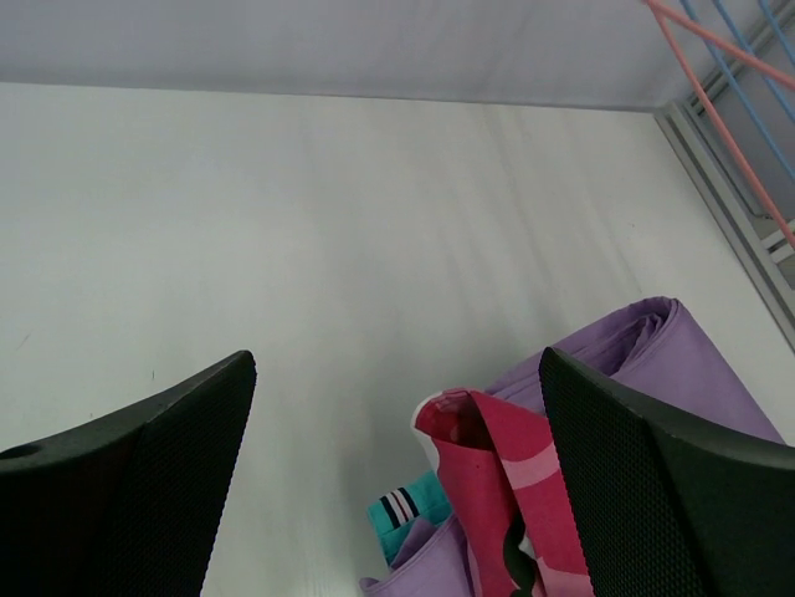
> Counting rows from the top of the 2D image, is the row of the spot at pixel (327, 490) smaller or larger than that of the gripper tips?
larger
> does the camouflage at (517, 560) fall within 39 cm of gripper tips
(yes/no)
yes
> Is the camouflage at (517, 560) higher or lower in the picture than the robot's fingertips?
lower
